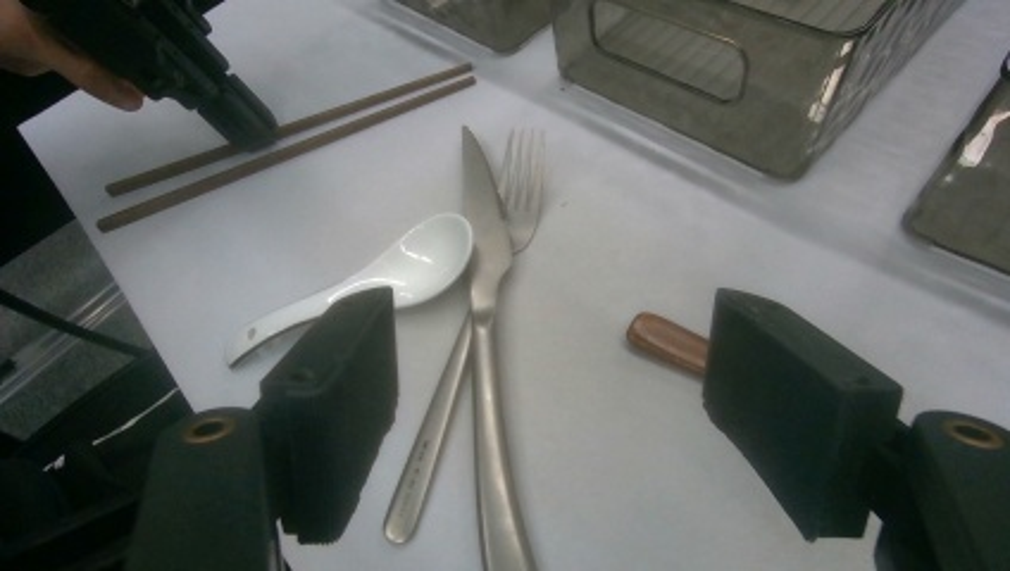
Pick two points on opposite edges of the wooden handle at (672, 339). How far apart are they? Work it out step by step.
Actual size ≈ 1.5 cm
Edges: (662, 360), (679, 326)
Size in pixels = √((679 − 662)² + (360 − 326)²) = 38 px
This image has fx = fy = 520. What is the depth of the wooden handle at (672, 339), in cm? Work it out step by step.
Depth = focal length × actual size / size in pixels = 520 × 1.5 / 38 = 20.5 cm
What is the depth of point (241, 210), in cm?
30.4
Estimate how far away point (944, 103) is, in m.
0.247
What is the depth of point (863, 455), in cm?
6.8
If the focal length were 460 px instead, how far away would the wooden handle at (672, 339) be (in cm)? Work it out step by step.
Depth = focal length × actual size / size in pixels = 460 × 1.5 / 38 = 18.2 cm
